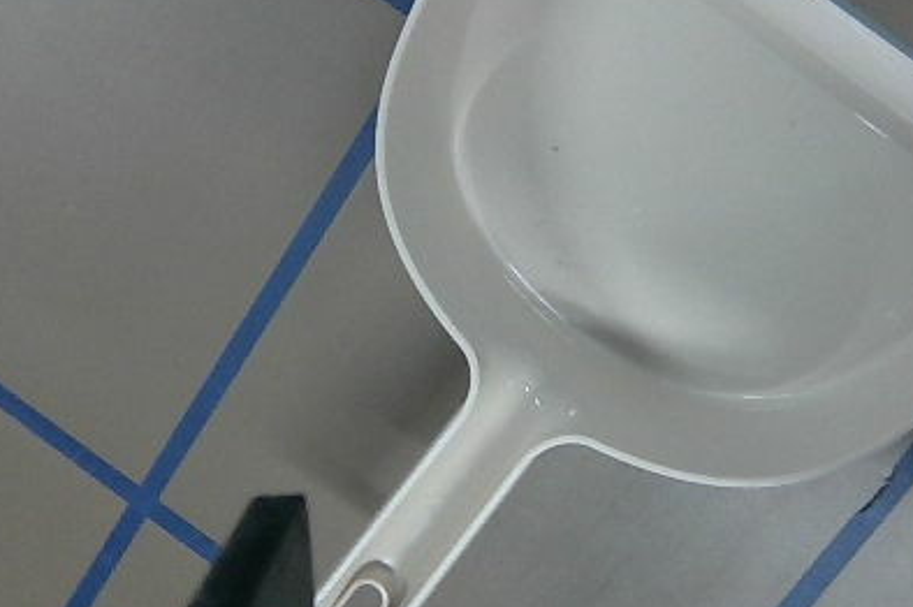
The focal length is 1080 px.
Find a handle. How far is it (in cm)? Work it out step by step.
Pixel: (506, 420)
Endpoints: (375, 520), (443, 571)
Span in the image = √((443 − 375)² + (571 − 520)²) = 85 px
Physical span ≈ 2.7 cm
Depth = focal length × physical span / span in the image = 1080 × 2.7 / 85 = 34.3 cm
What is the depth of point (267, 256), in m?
0.42
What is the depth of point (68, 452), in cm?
45.3
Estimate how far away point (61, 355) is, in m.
0.45
